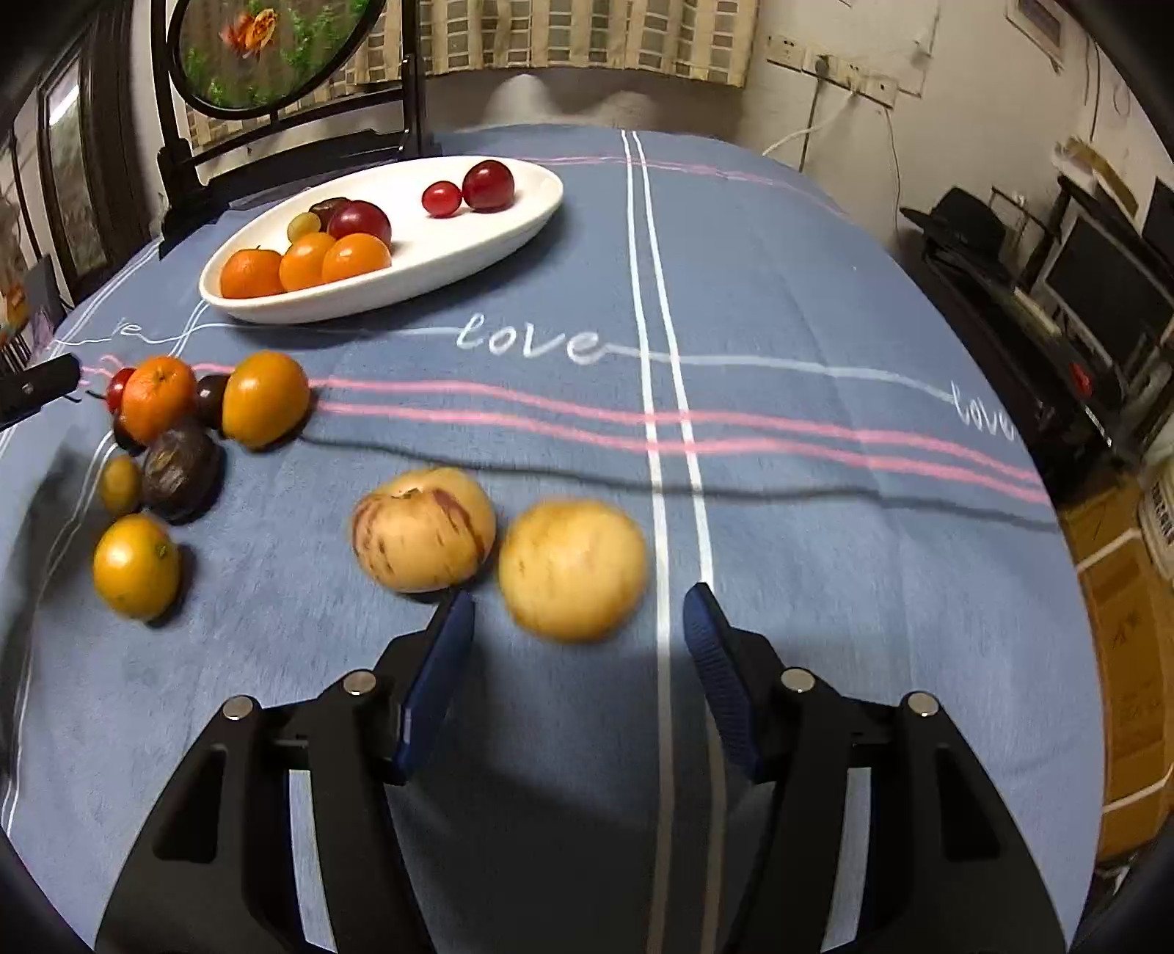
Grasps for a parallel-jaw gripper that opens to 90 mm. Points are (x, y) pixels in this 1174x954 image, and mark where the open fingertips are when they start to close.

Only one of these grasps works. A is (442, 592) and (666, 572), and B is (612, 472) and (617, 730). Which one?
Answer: B

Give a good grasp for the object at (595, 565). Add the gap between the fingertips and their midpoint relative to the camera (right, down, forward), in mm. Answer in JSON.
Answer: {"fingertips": [[550, 713], [588, 481]], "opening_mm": 69, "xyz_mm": [-3, 29, 118]}

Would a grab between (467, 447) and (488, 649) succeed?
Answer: No

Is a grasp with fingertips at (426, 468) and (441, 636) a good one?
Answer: Yes

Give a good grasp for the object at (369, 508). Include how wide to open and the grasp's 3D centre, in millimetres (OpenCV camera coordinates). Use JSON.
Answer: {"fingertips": [[360, 597], [511, 500]], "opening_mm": 54, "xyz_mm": [-42, 20, 125]}

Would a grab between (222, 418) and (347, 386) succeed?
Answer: No

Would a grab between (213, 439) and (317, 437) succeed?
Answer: No

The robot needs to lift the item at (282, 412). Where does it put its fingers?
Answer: [[244, 470], [309, 368]]

